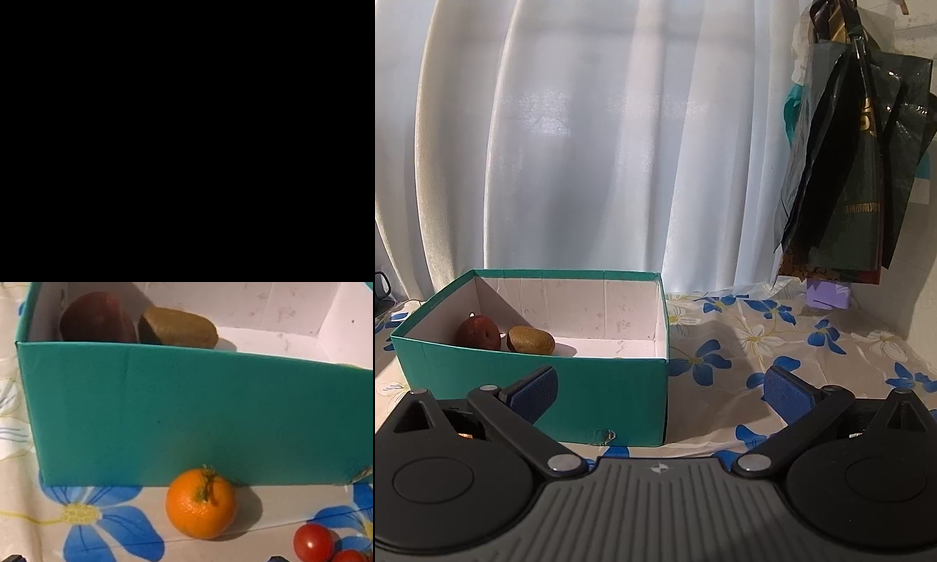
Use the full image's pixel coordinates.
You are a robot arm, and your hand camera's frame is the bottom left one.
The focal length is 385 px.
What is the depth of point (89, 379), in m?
0.174
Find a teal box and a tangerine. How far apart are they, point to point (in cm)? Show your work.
Teal box: pixel (226, 421), depth ≈ 20.1 cm
Tangerine: pixel (201, 503), depth ≈ 20.5 cm
Offset in the image plane ≈ 4.6 cm
Depth offset = 20.5 - 20.1 = 0.4 cm
Straight-line distance = sqrt(offset in the image plane^2 + depth offset^2) = sqrt(4.6^2 + 0.4^2) = 4.6 cm
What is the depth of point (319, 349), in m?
0.375
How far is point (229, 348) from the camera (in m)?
0.353
